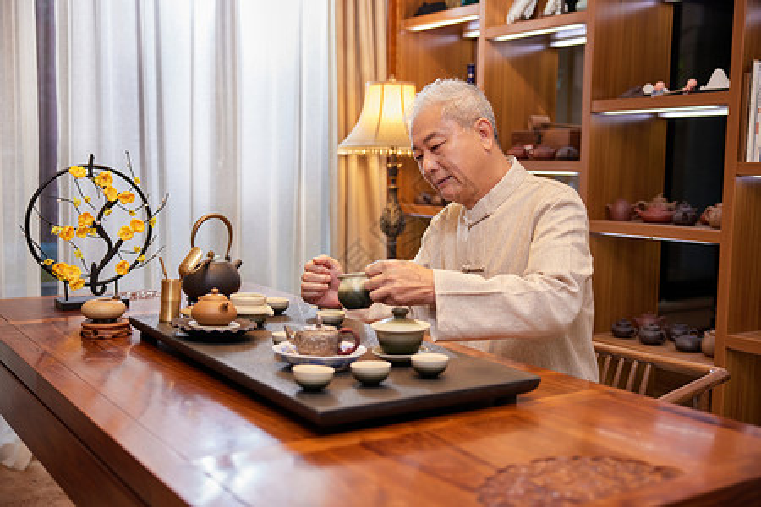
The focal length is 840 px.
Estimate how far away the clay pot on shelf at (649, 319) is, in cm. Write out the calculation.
Endpoints: (632, 319), (665, 320)
Physical size: about 12.8 cm
Size in pixels = sqrt((665 - 632)^2 + (320 - 319)^2) = 33 px
Distance = focal length * physical size / size in pixels = 840 * 12.8 / 33 = 325.8 cm
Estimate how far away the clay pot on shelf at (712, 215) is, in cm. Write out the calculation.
Endpoints: (717, 202), (717, 228)
Physical size: about 9.1 cm
Size in pixels = 228 - 202 = 26 px
Distance = focal length * physical size / size in pixels = 840 * 9.1 / 26 = 294.0 cm
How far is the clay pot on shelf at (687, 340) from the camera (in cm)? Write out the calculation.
Endpoints: (673, 341), (701, 341)
Physical size: about 10.0 cm
Size in pixels = 701 - 673 = 28 px
Distance = focal length * physical size / size in pixels = 840 * 10.0 / 28 = 300.0 cm
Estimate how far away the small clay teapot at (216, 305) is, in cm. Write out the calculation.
Endpoints: (190, 311), (236, 311)
Physical size: about 10.3 cm
Size in pixels = 236 - 190 = 46 px
Distance = focal length * physical size / size in pixels = 840 * 10.3 / 46 = 188.1 cm
